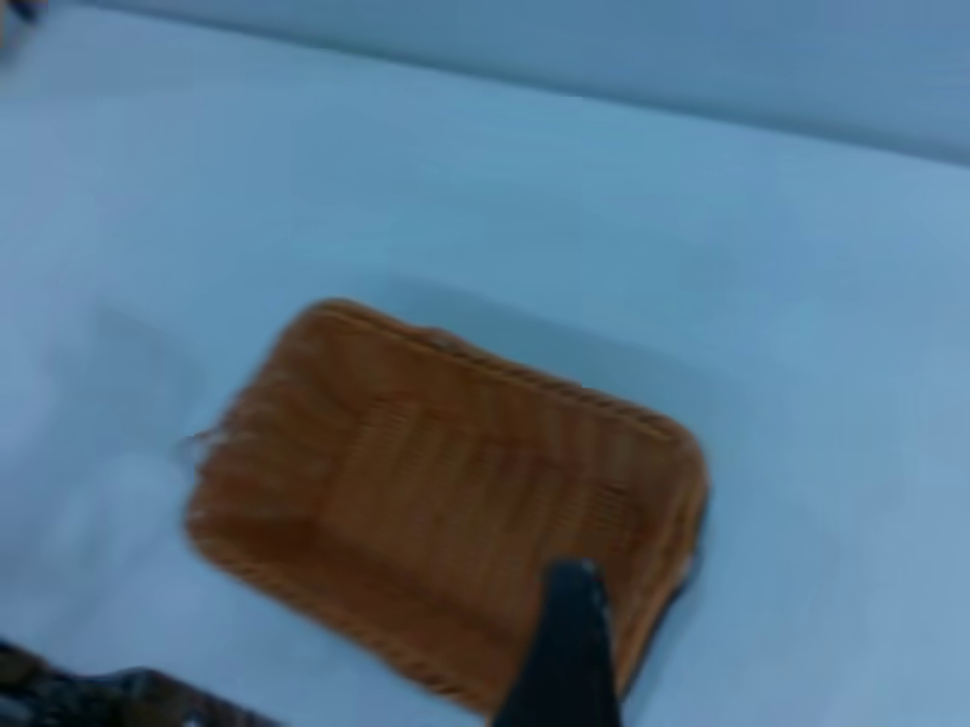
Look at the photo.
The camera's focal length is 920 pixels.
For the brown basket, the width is 193mm.
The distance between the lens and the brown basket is 697mm.
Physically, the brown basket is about 315mm in length.
